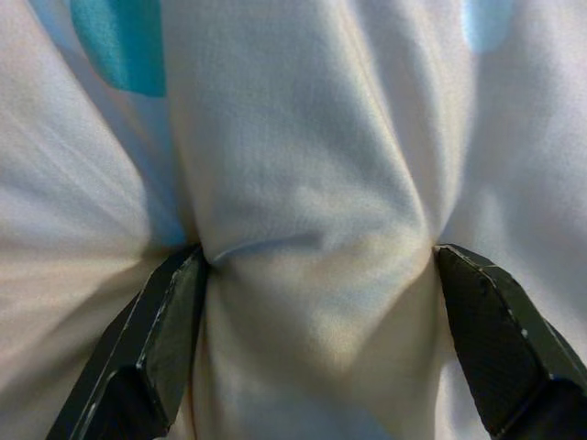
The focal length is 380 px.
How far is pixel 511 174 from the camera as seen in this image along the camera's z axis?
3.75 inches

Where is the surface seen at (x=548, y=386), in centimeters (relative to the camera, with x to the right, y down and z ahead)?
(4.3, 2.8, 6.4)

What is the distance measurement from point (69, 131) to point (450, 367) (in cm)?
10.4

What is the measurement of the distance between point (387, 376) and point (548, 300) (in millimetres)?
52

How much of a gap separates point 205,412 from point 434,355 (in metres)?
0.058

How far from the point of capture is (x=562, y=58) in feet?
0.283

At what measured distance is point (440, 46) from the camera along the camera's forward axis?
0.083 m

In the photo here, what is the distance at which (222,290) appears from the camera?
9.3 cm

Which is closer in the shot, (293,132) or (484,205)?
(293,132)

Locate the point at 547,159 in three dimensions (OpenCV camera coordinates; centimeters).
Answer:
(6.2, -1.5, 9.3)

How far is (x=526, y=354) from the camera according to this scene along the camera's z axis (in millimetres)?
68

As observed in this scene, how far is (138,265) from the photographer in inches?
3.68

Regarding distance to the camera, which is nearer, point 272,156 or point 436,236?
point 272,156

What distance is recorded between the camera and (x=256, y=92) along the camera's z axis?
0.072 meters

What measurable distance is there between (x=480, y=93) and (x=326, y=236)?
0.168ft

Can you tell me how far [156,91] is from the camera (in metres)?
0.078

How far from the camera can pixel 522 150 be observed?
93 millimetres

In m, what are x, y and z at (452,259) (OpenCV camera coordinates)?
(0.038, 0.009, 0.090)

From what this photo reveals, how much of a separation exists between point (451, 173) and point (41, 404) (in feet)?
0.356

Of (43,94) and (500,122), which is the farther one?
(500,122)
